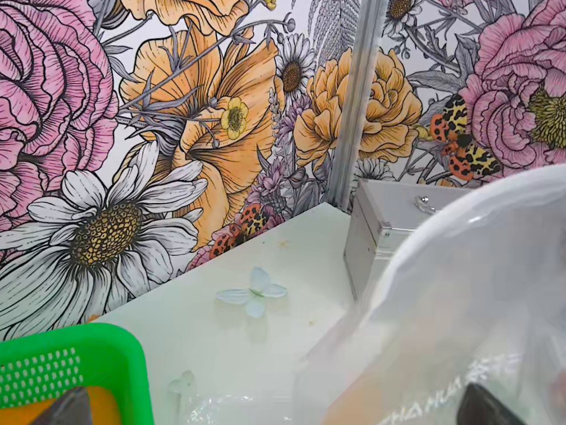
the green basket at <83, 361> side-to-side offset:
left 22 centimetres
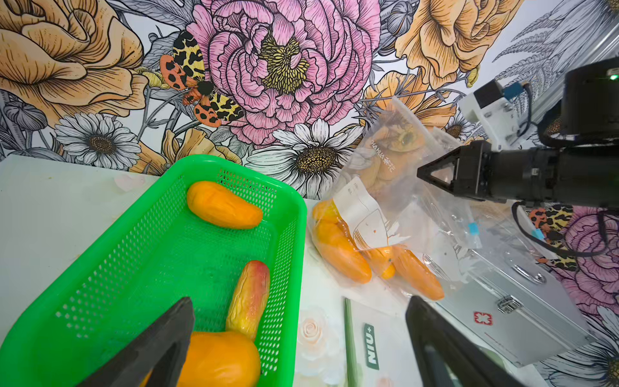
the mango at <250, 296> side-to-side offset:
left 8 centimetres
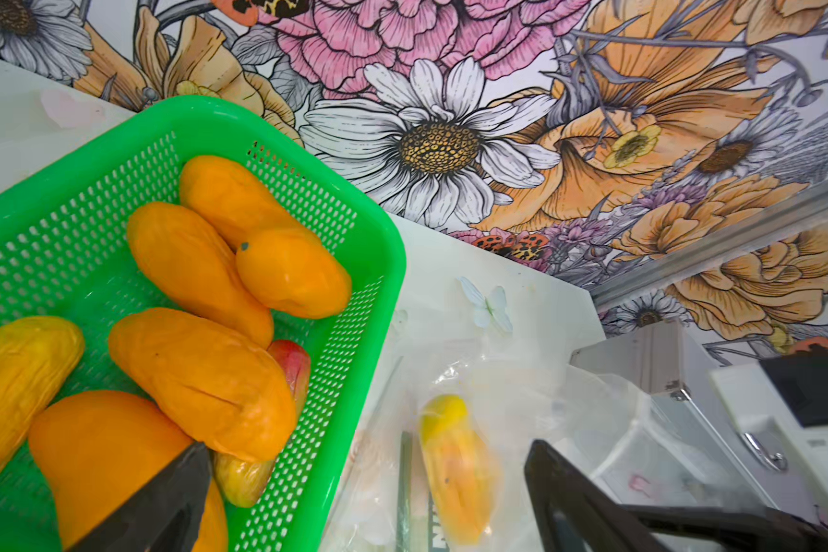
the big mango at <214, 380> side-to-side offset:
left 10 centimetres
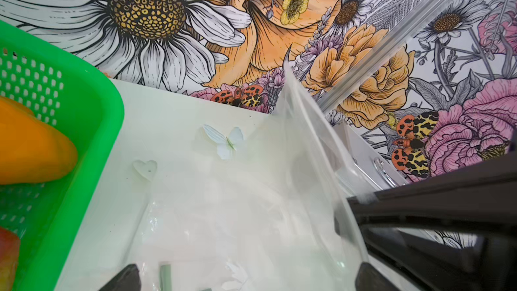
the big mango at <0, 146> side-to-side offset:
left 18 centimetres
